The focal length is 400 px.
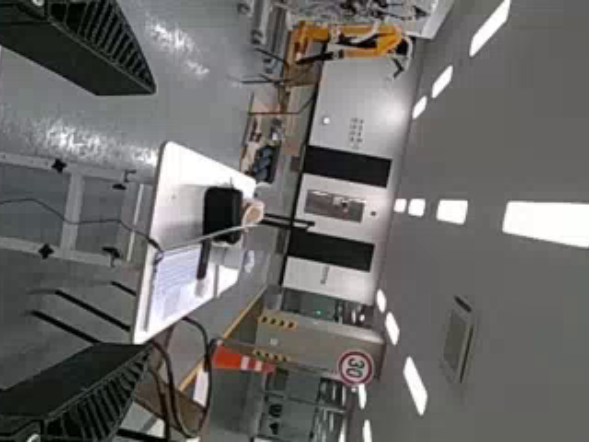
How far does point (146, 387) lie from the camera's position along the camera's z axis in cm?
191.3

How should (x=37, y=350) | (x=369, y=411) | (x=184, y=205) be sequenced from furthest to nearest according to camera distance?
(x=369, y=411)
(x=37, y=350)
(x=184, y=205)

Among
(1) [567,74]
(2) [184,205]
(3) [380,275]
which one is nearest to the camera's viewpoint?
(2) [184,205]

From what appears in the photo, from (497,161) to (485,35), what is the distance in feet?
7.686

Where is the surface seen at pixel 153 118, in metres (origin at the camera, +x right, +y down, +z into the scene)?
(-0.869, -0.633, 2.483)

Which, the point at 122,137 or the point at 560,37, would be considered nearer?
the point at 122,137

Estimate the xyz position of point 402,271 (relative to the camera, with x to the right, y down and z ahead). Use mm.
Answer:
(2055, 965, 7531)

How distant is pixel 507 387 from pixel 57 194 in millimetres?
3231

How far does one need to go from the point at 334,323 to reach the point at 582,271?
21.418 ft

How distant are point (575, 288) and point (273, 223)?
319.6 cm

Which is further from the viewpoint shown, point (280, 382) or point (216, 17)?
point (280, 382)

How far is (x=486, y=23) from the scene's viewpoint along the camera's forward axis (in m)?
5.353

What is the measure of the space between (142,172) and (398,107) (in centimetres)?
828.5

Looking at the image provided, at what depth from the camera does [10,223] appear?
1527 mm

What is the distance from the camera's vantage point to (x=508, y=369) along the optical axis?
9.859 feet

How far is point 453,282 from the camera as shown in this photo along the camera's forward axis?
15.246 feet

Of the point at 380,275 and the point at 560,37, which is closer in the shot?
the point at 560,37

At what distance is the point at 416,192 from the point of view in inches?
304.99

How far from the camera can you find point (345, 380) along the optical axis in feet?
15.954

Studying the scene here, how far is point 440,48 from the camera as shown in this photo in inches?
314.41

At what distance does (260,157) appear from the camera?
5403mm

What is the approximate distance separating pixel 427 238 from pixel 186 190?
552.9 cm

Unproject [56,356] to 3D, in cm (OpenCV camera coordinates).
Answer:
(-114.5, 65.3, 193.8)
